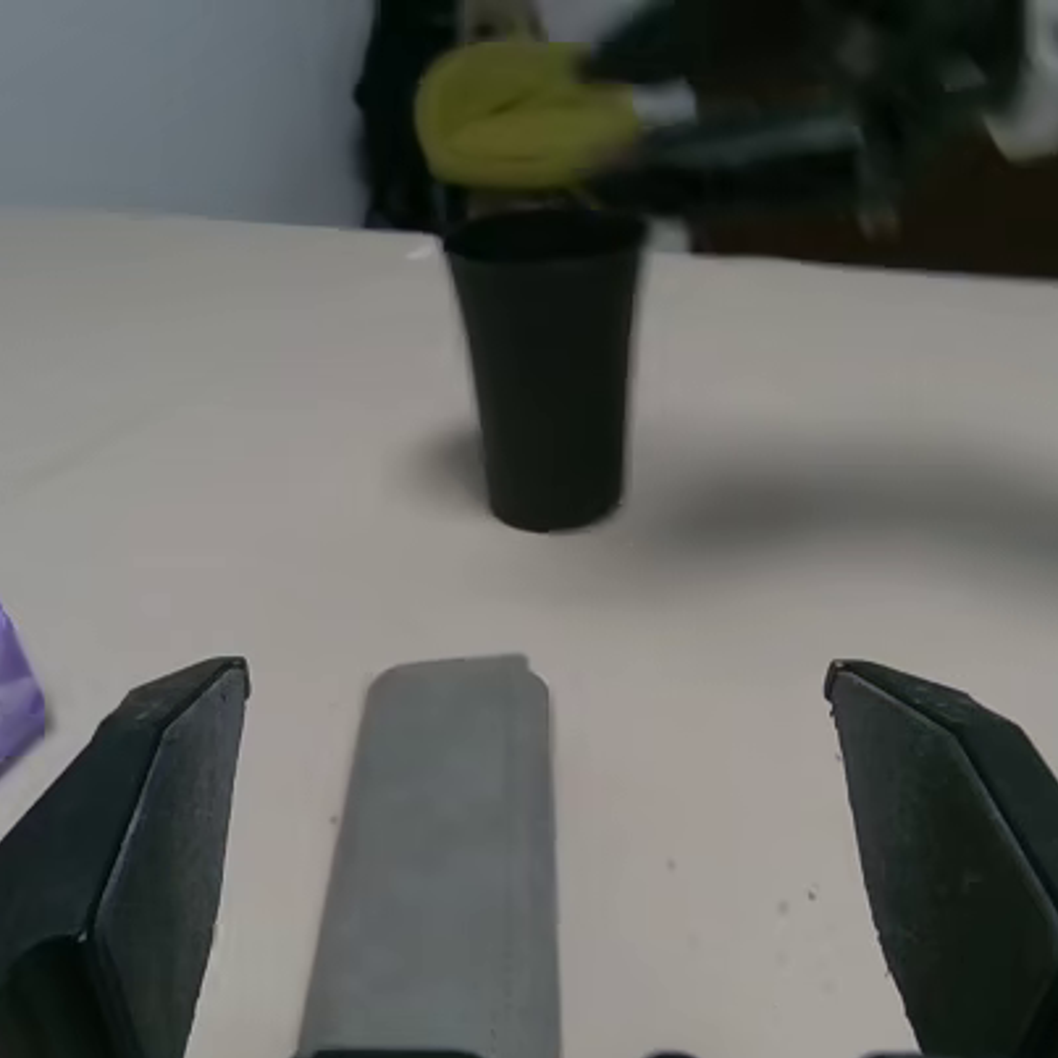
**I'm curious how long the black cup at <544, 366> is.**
13.3 centimeters

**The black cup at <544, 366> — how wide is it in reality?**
6.3 centimeters

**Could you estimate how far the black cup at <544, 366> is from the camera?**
38.6 centimeters

